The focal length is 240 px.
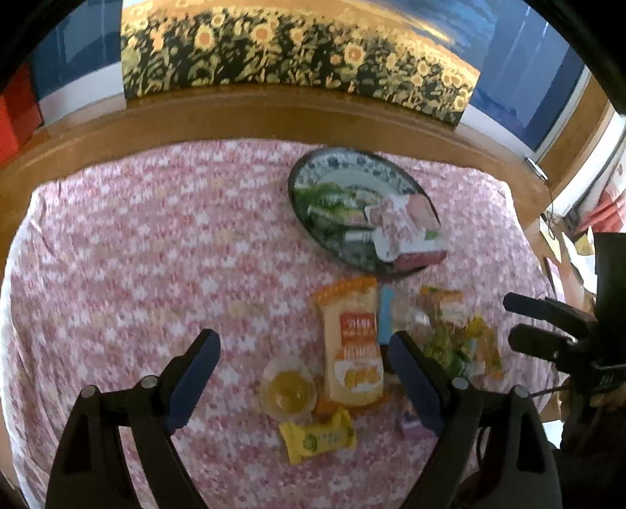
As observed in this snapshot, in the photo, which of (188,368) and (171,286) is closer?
(188,368)

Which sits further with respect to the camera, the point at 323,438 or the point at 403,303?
the point at 403,303

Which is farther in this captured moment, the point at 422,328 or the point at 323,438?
the point at 422,328

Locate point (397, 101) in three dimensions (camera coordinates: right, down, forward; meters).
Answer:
(0.134, -0.232, 0.259)

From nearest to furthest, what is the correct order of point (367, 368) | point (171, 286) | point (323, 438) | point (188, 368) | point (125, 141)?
point (188, 368) < point (323, 438) < point (367, 368) < point (171, 286) < point (125, 141)

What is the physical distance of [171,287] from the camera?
165mm

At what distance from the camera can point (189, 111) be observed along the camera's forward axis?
19.1 cm

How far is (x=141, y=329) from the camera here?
0.143m

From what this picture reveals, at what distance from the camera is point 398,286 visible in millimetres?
200

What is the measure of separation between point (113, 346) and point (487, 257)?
0.421 meters

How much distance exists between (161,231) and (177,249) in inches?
1.10

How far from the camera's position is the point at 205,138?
0.224m

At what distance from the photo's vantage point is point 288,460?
0.389ft

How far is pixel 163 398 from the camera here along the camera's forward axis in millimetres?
60

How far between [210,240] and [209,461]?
170mm

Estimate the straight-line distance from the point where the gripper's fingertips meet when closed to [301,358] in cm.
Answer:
4.1

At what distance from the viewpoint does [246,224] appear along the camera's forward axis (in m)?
0.207

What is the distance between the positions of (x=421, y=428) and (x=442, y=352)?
0.066m

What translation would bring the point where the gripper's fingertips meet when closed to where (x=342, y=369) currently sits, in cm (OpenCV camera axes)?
(2.6, 3.1, 1.2)

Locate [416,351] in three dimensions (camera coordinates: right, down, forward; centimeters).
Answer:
(4.8, 3.6, 8.9)

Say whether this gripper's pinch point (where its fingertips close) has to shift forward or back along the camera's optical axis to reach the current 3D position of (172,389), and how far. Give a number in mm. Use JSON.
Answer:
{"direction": "back", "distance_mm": 66}

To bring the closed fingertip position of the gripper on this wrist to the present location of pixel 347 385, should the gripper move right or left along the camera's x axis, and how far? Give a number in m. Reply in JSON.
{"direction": "right", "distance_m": 0.029}

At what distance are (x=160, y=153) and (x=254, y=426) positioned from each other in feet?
0.892

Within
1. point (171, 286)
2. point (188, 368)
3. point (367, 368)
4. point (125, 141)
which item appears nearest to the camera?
point (188, 368)

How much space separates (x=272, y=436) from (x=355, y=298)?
4.49 inches

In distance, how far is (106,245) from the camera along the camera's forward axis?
0.552ft

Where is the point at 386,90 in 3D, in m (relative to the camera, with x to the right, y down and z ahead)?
(0.112, -0.237, 0.243)
